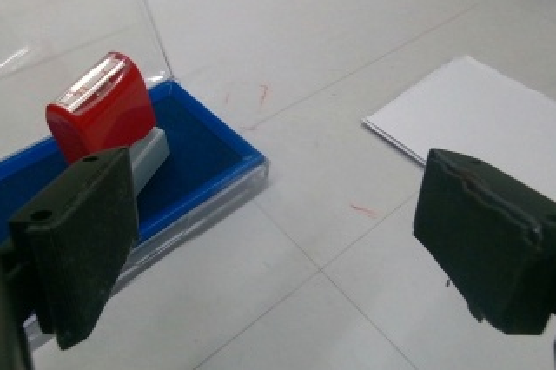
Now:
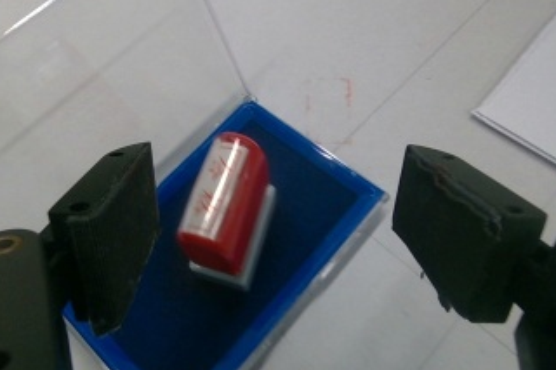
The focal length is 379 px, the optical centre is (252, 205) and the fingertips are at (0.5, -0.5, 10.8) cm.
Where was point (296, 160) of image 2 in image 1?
[199, 128]
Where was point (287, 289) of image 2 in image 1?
[155, 217]
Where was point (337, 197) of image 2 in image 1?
[224, 156]
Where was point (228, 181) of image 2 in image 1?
[97, 77]
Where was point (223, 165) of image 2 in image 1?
[95, 65]
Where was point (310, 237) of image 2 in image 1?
[189, 182]
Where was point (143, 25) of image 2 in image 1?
[108, 28]
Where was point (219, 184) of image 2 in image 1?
[86, 75]
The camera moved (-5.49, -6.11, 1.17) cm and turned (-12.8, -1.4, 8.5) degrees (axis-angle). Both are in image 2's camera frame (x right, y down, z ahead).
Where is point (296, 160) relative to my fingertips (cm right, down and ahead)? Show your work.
Same point in image 1: (199, 128)
Lens distortion: small
With the camera's turn undone = (199, 128) rotated by (12.8, 1.4, -8.5) degrees = (187, 44)
Parallax in y = 44 - 160 = -116 px
Pixels from centre = 44 - 205 = -161 px
Depth = (focal length * move down - pixels from centre * move ahead) / parallax = (379 * (-6.11) - (-161) * 1.17) / (-116) = (-2315.69 - (-188.37)) / (-116) = -2127.32 / (-116) = 18.3 cm
Right of the camera = (x - centre x) * depth / focal length = (296 - 252) * 18.3 / 379 = 2.1 cm
Down from the camera = (y - centre y) * depth / focal length = (160 - 205) * 18.3 / 379 = -2.2 cm
Offset = (right, down, depth) - fingertips = (2.1, -2.2, 18.3) - (0.5, -0.5, 10.8) = (1.6, -1.7, 7.5) cm
Between the fingers? no
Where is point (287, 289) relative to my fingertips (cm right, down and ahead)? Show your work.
Same point in image 1: (155, 217)
Lens distortion: small
With the camera's turn undone = (155, 217) rotated by (12.8, 1.4, -8.5) degrees = (160, 146)
Parallax in y = 146 - 289 = -143 px
Pixels from centre = 146 - 205 = -59 px
Depth = (focal length * move down - pixels from centre * move ahead) / parallax = (379 * (-6.11) - (-59) * 1.17) / (-143) = (-2315.69 - (-69.03)) / (-143) = -2246.66 / (-143) = 15.7 cm
Right of the camera = (x - centre x) * depth / focal length = (287 - 252) * 15.7 / 379 = 1.4 cm
Down from the camera = (y - centre y) * depth / focal length = (289 - 205) * 15.7 / 379 = 3.5 cm
Offset = (right, down, depth) - fingertips = (1.4, 3.5, 15.7) - (0.5, -0.5, 10.8) = (0.9, 4.0, 4.9) cm
Between the fingers? no
